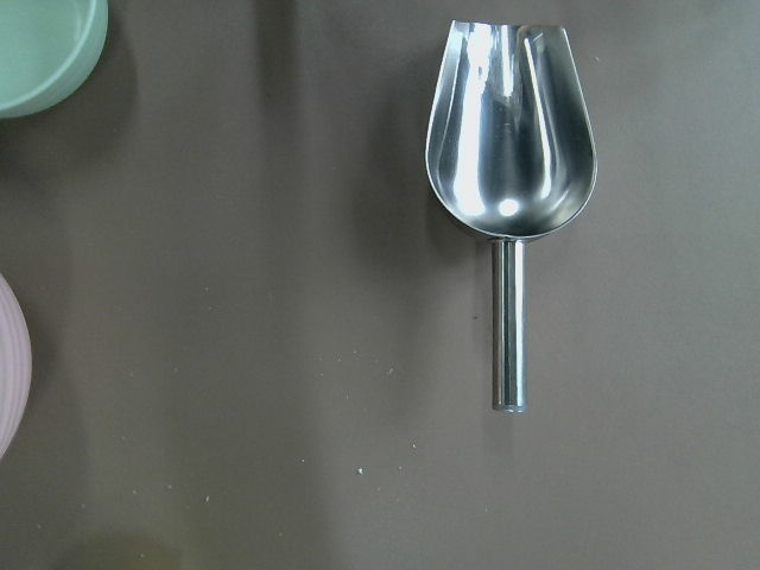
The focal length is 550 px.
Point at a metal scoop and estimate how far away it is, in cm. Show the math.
Location: (514, 141)
Edges: (498, 408), (518, 26)
Apparent size = √((518 − 498)² + (408 − 26)²) = 383 px
True size ≈ 23.0 cm
Depth = focal length × true size / apparent size = 550 × 23.0 / 383 = 33.0 cm
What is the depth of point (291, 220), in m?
0.35
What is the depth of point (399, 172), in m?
0.35
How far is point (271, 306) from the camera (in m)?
0.35
